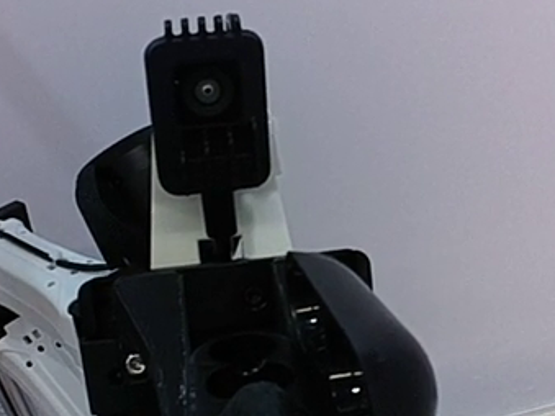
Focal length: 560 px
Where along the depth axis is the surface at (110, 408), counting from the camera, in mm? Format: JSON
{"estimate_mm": 166}
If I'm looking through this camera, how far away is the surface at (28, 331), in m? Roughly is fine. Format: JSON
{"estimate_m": 0.45}
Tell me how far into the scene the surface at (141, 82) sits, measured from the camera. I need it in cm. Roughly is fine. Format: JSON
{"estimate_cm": 55}
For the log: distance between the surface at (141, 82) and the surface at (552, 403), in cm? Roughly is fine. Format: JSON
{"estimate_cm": 66}
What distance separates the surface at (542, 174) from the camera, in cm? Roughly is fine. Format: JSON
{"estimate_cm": 58}
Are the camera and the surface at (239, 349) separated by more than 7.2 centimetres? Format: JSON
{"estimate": true}
